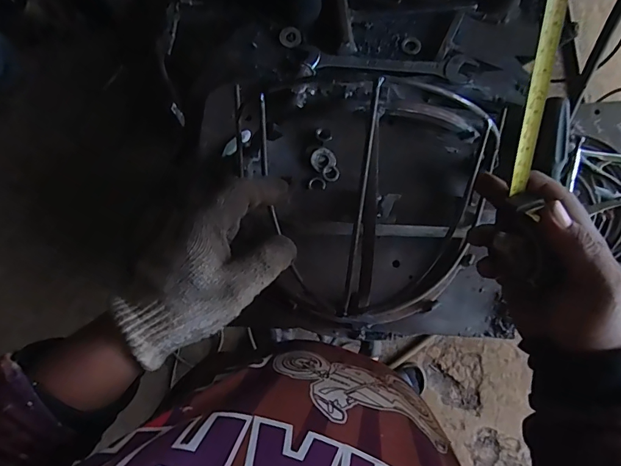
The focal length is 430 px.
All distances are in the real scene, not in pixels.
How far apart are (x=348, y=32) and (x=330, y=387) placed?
0.415 metres

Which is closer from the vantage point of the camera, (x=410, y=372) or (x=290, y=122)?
(x=290, y=122)

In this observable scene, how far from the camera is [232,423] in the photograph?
0.780ft

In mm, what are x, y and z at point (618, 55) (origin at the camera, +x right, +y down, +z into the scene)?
(1082, -622, 1504)

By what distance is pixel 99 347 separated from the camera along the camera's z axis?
0.920 ft

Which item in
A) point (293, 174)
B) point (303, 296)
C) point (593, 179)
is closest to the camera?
point (303, 296)

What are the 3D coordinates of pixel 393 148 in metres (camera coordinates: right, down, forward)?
(0.094, -0.096, 0.485)

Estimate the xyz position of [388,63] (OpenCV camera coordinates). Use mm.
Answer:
(94, -205, 520)

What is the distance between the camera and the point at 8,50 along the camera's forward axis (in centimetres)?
138.8

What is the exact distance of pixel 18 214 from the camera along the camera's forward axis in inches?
53.98

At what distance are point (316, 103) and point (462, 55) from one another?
185 mm

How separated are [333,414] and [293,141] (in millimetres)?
303

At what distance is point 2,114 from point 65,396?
4.918ft

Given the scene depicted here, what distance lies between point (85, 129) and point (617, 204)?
1.303m

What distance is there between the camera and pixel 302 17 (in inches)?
21.03

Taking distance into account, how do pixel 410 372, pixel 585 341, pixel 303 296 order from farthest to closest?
pixel 410 372, pixel 303 296, pixel 585 341

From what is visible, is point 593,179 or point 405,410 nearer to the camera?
point 405,410

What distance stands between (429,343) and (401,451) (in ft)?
3.460

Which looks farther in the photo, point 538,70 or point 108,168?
point 108,168

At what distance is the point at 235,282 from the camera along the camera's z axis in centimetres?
29.2

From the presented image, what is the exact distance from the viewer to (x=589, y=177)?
772mm

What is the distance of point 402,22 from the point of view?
53.8 cm

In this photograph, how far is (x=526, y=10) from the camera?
565 mm
